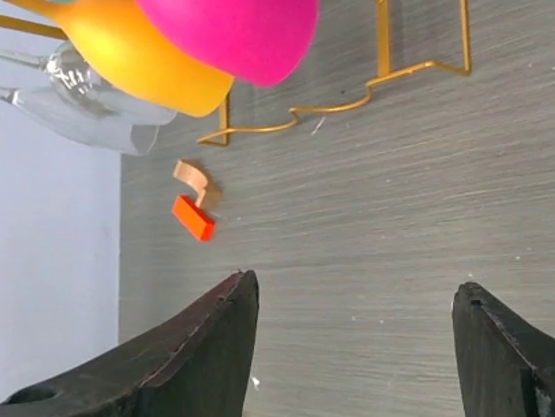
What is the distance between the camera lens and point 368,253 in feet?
1.811

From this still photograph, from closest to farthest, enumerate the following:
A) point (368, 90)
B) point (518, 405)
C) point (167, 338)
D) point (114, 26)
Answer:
point (518, 405), point (167, 338), point (114, 26), point (368, 90)

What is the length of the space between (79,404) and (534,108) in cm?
44.1

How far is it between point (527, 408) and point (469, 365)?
0.043m

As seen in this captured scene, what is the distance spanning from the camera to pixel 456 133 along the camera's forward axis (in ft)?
1.594

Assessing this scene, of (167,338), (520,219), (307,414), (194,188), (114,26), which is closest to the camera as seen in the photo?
(167,338)

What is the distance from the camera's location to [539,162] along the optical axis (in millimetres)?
427

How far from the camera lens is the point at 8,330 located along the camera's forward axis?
0.893 m

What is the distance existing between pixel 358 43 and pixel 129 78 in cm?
25.5

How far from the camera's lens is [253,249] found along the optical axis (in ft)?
2.236

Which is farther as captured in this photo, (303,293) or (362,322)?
(303,293)

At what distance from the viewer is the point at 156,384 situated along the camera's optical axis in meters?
0.079

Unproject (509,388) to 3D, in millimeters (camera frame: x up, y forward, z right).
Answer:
(-27, 83, 35)

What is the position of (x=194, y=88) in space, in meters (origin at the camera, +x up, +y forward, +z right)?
(0.087, 0.436, -0.058)

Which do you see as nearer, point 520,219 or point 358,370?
point 520,219

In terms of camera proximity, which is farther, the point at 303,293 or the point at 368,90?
the point at 303,293

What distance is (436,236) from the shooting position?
0.495 meters

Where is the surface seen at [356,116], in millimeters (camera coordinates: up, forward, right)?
(91, 574, 80)

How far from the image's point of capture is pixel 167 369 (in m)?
0.086

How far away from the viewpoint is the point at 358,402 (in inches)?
21.62

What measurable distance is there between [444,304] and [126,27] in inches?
12.75

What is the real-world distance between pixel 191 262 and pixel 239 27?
46.7cm

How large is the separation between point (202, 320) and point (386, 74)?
16.83 inches
